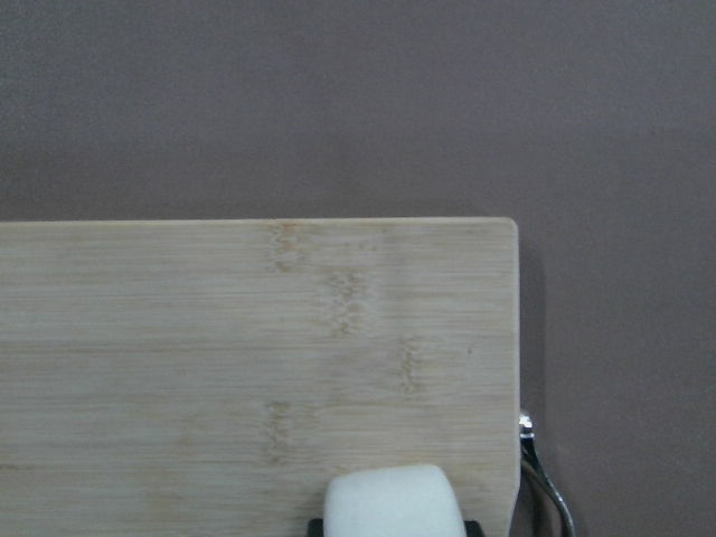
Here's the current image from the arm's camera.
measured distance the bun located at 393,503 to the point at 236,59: 0.145 meters
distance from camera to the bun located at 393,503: 0.141 meters
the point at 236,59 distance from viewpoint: 0.172 meters
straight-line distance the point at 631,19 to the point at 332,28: 0.099 meters
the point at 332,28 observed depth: 0.172 meters
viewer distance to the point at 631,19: 0.171 meters
